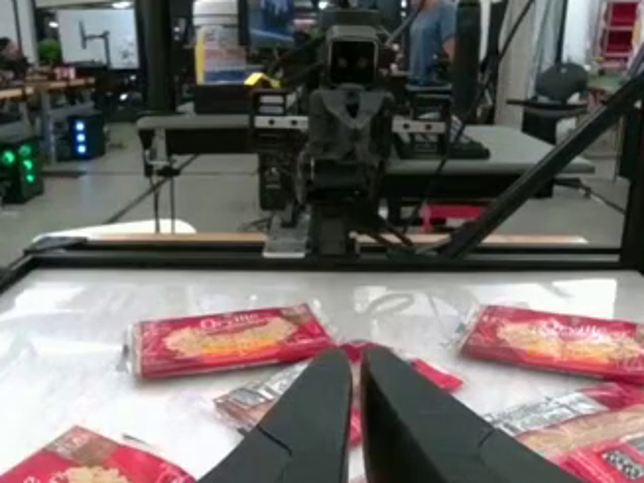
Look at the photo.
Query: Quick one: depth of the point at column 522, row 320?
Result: 57.1 centimeters
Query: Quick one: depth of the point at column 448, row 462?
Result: 6.6 centimeters
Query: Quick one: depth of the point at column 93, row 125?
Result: 563.7 centimeters
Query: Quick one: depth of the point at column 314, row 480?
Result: 6.3 centimeters
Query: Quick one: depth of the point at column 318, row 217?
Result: 76.2 centimeters
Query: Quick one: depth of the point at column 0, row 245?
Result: 371.3 centimeters
